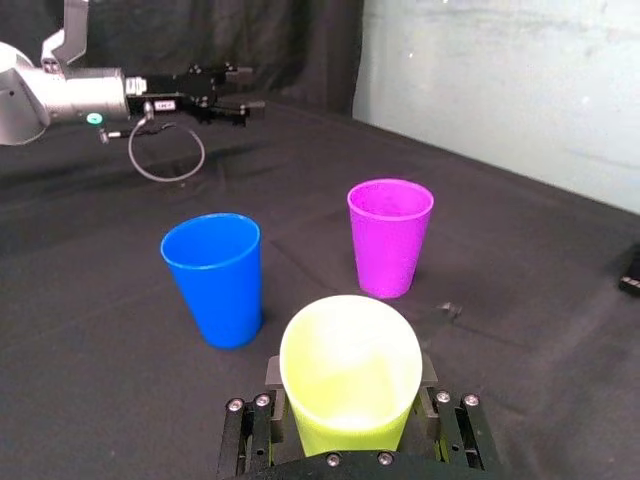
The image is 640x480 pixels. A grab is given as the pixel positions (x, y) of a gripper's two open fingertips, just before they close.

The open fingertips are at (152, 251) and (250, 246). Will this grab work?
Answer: No

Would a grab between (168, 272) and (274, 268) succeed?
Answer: Yes

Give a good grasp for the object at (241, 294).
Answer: [[156, 289], [279, 260]]

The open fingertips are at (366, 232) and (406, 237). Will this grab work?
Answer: No

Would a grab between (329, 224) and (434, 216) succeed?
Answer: Yes

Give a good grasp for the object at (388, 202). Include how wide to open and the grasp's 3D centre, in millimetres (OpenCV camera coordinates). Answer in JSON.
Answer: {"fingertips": [[334, 226], [442, 233]], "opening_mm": 85, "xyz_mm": [51, -13, 314]}

